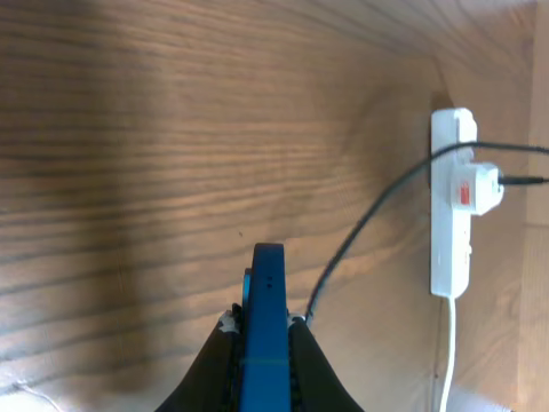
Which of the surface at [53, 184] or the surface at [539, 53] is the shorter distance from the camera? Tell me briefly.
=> The surface at [53, 184] is closest.
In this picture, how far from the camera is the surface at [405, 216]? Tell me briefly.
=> 37.2 centimeters.
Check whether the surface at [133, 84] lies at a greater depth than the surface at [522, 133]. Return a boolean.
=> False
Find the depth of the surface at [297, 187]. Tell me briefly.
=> About 25.5 centimeters.
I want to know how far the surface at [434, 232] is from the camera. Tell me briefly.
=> About 41.1 centimeters from the camera.
